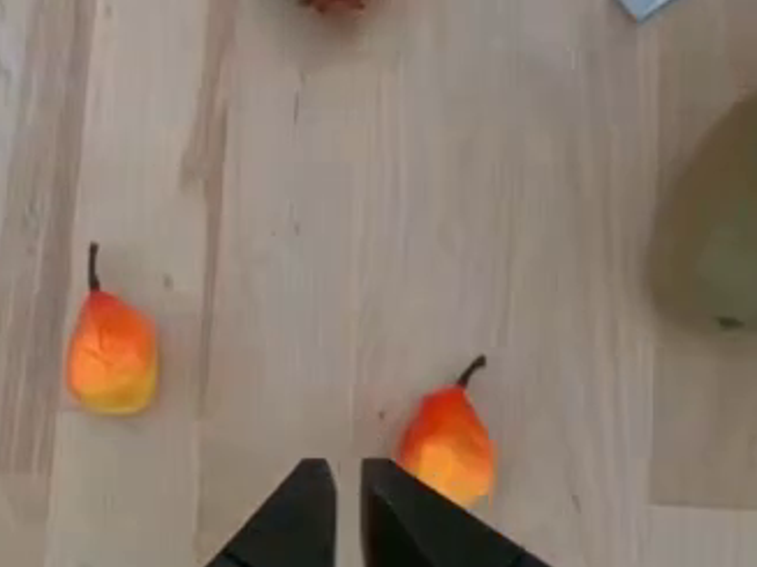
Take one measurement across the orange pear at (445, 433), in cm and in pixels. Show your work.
Actual size ≈ 2.5 cm
Edge pixels: (399, 438), (487, 430)
Apparent size = √((487 - 399)² + (438 - 430)²) = 88 px
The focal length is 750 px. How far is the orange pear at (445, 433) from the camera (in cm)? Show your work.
Depth = focal length · actual size / apparent size = 750 · 2.5 / 88 = 21.3 cm
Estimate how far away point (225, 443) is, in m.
0.235
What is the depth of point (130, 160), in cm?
24.4
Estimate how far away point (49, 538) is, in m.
0.234
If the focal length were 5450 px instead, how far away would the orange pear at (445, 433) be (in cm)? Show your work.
Depth = focal length · actual size / apparent size = 5450 · 2.5 / 88 = 154.8 cm
